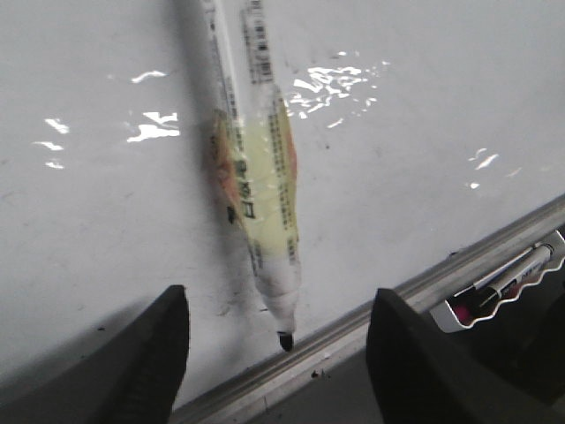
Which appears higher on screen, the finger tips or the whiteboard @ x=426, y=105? the whiteboard @ x=426, y=105
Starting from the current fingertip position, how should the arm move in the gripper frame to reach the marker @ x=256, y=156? 0.7 cm left; 3.8 cm up; 2.4 cm forward
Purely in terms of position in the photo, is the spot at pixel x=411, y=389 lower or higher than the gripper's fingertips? lower
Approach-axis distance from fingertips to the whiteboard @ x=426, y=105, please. 10.3 cm
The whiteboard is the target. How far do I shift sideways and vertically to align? 6.7 cm right; 4.0 cm up
